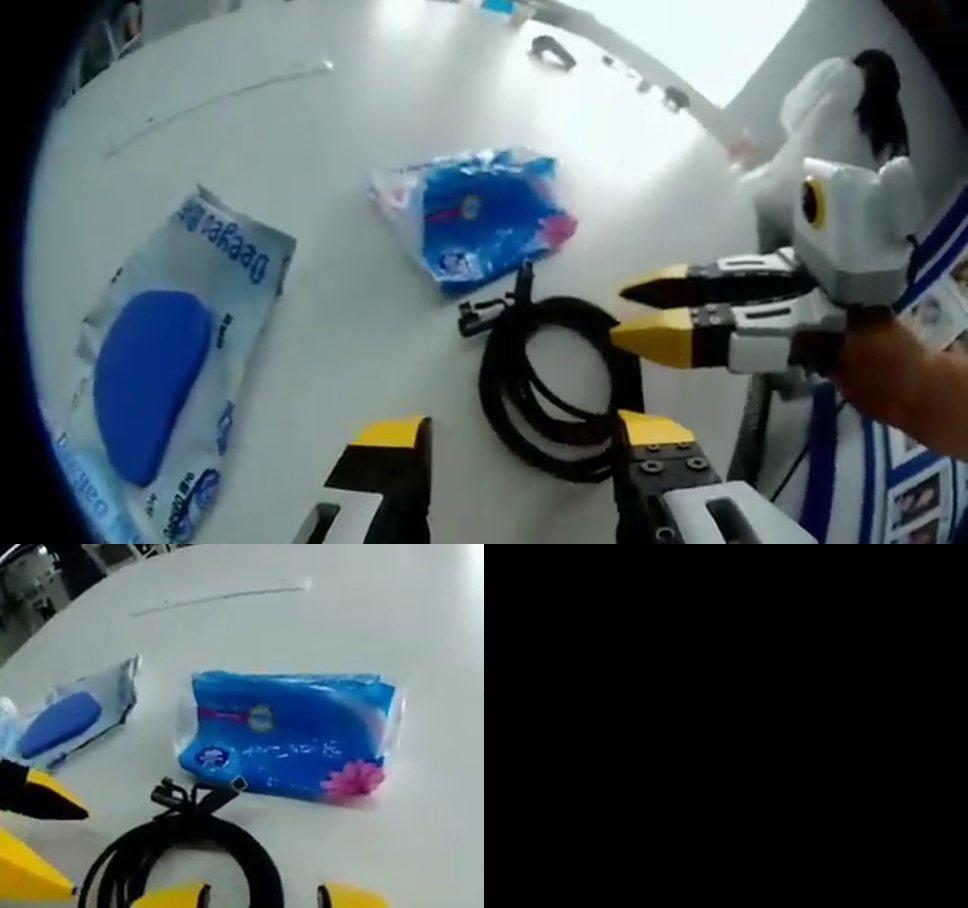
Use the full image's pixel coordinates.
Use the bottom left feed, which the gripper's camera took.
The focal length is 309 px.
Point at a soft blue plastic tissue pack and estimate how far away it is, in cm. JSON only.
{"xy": [286, 733], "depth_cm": 19.7}
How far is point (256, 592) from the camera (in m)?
0.404
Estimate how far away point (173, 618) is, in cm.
40.5
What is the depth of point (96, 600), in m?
0.660
